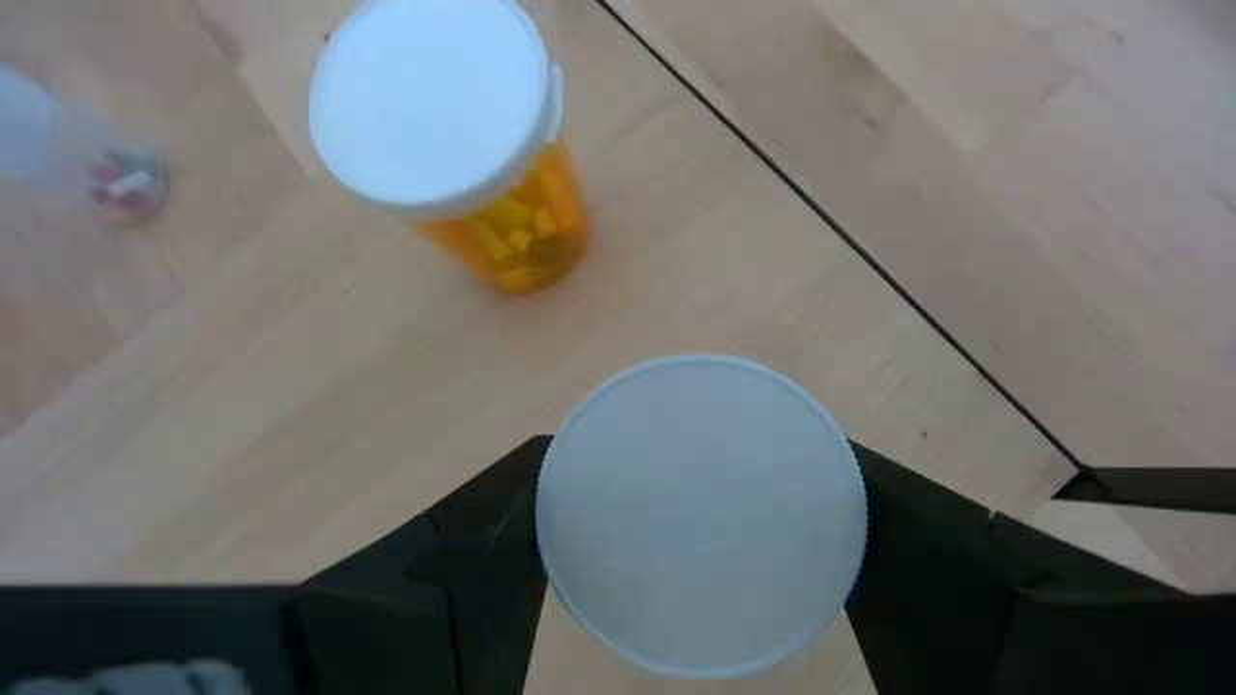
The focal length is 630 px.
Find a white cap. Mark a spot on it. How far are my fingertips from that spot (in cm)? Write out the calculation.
Where the fingertips would meet: pixel (682, 458), depth ≈ 10.9 cm
White cap: pixel (435, 95), depth ≈ 11.1 cm
Forward = object depth - fingertip depth = 11.1 - 10.9 = 0.2 cm
Right of the fingertips ≈ -4.4 cm
Down from the fingertips ≈ -6.4 cm
Straight-line distance = √(forward² + right² + down²) = √(0.2² + (-4.4)² + (-6.4)²) = 7.8 cm
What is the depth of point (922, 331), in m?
0.158
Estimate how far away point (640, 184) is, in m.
0.175
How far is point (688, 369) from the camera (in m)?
0.091
